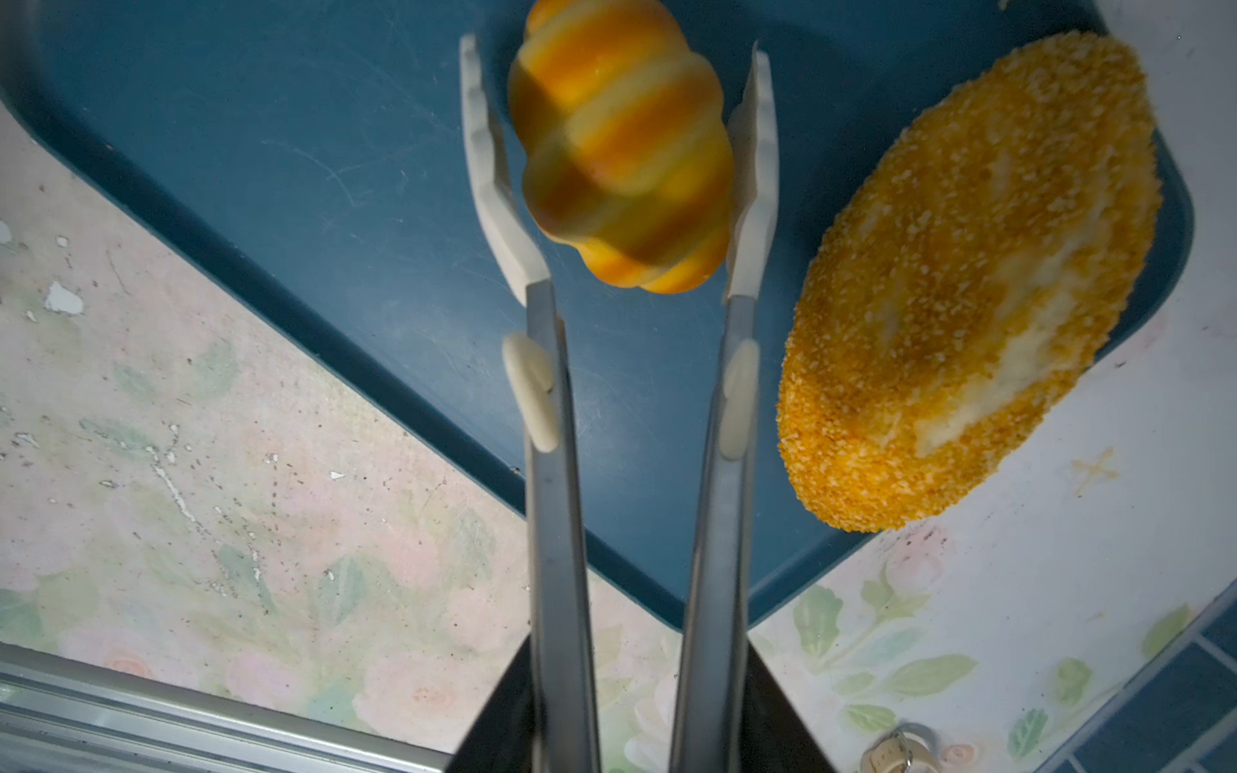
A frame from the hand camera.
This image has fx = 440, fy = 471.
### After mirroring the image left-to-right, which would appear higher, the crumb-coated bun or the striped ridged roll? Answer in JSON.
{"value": "the striped ridged roll"}

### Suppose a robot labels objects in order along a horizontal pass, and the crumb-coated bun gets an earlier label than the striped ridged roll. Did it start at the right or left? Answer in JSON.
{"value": "right"}

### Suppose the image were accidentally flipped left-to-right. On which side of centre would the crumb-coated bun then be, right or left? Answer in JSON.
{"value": "left"}

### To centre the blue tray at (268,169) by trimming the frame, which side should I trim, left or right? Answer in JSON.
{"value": "right"}

